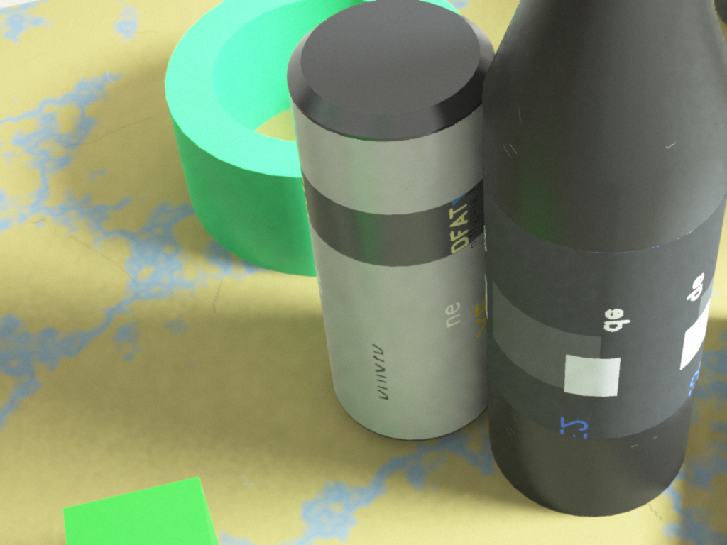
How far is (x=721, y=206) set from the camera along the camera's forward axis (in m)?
0.341

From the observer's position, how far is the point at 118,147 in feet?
1.769

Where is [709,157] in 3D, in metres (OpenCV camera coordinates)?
(0.077, -0.026, 0.318)

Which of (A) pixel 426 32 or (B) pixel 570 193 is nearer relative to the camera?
(B) pixel 570 193

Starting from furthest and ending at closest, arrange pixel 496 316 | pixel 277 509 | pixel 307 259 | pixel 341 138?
pixel 307 259, pixel 277 509, pixel 496 316, pixel 341 138

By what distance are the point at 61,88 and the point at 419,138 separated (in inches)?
10.38

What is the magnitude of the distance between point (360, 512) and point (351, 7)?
0.494 ft

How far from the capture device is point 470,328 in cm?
40.4

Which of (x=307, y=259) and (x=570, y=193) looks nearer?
(x=570, y=193)

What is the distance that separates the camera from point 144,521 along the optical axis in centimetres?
37.8

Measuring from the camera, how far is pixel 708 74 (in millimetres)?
310

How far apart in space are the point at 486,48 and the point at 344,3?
0.546 ft

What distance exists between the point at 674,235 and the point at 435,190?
61mm

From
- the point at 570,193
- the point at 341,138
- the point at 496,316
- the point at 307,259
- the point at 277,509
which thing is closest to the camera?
the point at 570,193

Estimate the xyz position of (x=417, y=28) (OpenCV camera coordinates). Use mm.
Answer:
(14, -62, 361)

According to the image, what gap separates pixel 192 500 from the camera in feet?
1.250

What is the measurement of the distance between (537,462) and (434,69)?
0.400 ft

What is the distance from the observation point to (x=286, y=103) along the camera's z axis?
1.784 feet

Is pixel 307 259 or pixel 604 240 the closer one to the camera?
pixel 604 240

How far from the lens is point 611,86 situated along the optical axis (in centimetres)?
30.3

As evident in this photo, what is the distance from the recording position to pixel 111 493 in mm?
435

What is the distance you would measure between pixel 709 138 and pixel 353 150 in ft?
0.278

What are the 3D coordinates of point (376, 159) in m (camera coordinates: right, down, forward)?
(0.003, -0.028, 0.346)
